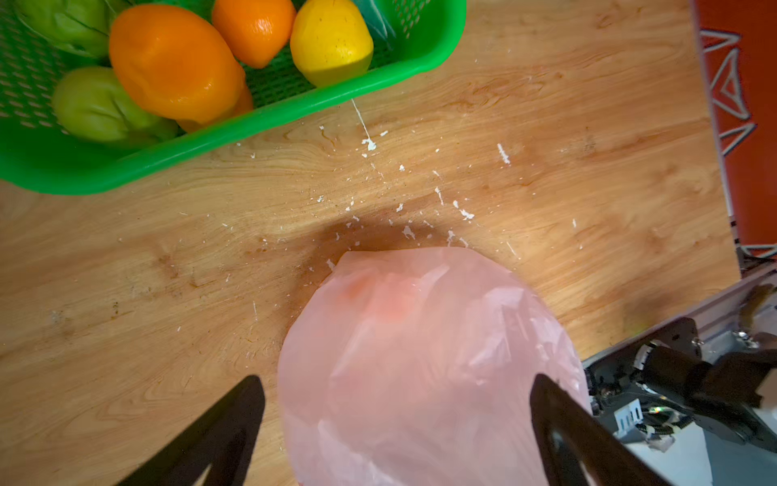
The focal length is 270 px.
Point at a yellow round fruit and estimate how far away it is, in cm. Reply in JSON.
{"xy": [333, 46], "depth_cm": 23.8}
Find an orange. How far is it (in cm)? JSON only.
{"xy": [255, 24], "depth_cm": 23.4}
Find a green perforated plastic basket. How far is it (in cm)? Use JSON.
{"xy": [419, 17], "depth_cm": 28.0}
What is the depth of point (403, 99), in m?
0.33
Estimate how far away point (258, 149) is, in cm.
29.5
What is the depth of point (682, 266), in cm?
42.5
